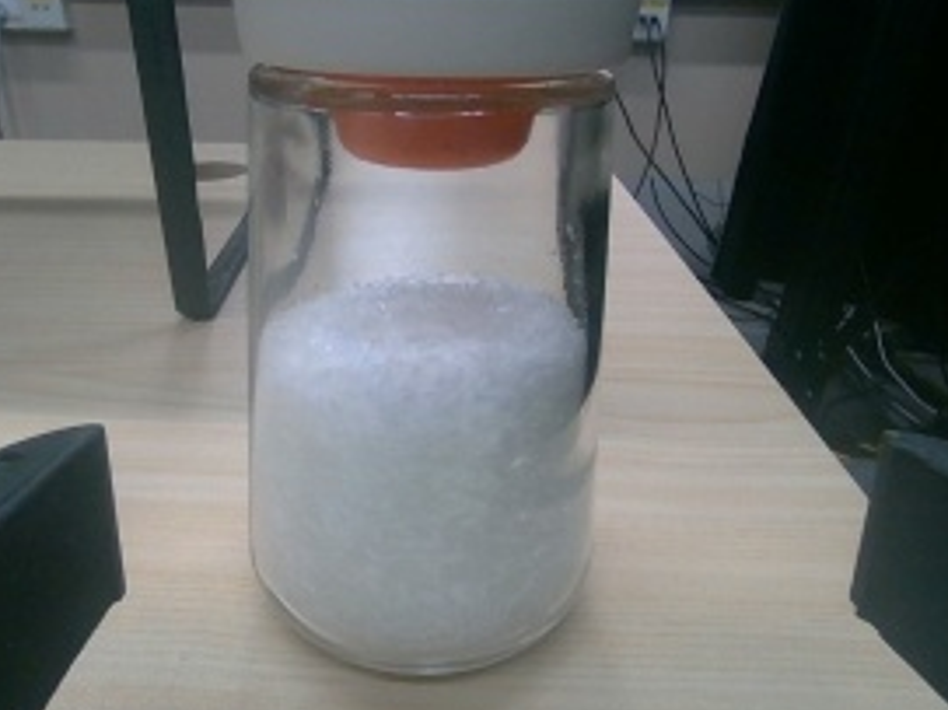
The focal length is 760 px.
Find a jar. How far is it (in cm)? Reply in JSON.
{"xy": [425, 431], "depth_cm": 11.6}
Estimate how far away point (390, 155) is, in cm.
10.1
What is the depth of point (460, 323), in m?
0.111
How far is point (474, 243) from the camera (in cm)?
10.7
